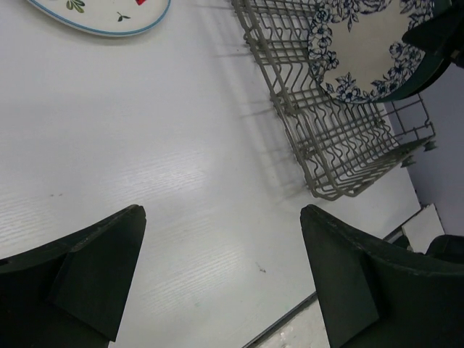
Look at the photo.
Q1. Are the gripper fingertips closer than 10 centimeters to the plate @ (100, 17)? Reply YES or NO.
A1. NO

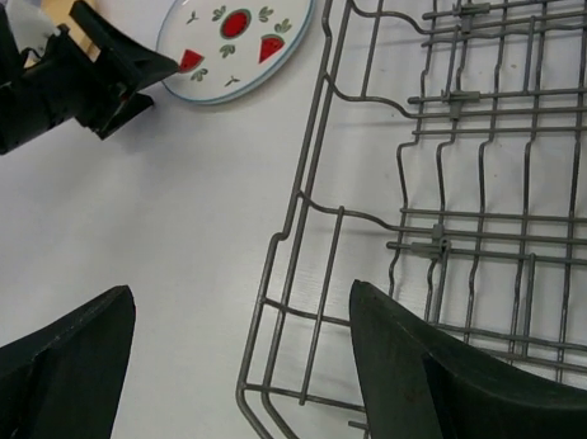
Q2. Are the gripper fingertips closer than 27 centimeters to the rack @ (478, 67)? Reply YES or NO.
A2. NO

